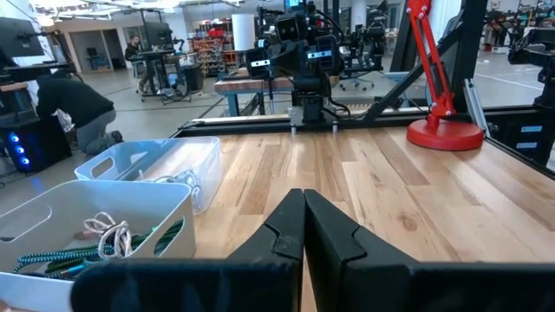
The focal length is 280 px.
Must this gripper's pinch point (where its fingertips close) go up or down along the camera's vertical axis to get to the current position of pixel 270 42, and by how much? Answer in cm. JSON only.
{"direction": "up", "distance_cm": 26.1}

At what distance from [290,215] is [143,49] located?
5636 millimetres

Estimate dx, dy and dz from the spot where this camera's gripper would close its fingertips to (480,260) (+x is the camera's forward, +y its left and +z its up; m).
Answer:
(0.190, -0.207, -0.091)

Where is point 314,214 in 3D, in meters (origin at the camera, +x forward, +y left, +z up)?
(0.084, -0.010, -0.017)

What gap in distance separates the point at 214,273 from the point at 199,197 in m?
0.436

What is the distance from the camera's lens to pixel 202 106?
179.46 inches

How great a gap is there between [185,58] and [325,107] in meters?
4.873

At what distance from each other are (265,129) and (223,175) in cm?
26.0

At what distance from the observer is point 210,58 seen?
16.440 ft

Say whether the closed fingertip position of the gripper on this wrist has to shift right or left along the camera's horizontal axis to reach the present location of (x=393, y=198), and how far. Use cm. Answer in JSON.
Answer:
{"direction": "right", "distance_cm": 16.3}

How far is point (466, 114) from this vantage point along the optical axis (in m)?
0.657

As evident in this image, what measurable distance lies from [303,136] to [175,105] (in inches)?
179.54

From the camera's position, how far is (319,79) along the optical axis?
0.675 m

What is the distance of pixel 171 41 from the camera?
15.950 ft

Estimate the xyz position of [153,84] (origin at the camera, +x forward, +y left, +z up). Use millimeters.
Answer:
(5001, 2259, 1328)

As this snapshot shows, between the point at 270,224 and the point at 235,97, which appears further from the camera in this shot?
the point at 235,97

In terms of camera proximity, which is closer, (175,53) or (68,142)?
(68,142)

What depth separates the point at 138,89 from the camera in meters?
5.141

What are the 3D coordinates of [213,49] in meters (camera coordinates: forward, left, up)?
(4.954, 1.161, 1.927)

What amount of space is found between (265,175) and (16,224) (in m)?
0.351

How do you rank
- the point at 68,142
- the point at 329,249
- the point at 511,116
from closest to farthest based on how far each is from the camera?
the point at 329,249
the point at 511,116
the point at 68,142

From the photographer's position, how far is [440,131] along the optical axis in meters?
0.604

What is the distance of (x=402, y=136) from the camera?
2.182 feet

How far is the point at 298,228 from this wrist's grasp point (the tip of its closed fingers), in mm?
37

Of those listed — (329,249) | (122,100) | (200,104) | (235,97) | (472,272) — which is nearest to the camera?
(472,272)

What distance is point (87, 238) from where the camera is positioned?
377 mm

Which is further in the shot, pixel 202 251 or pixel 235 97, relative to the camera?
pixel 235 97
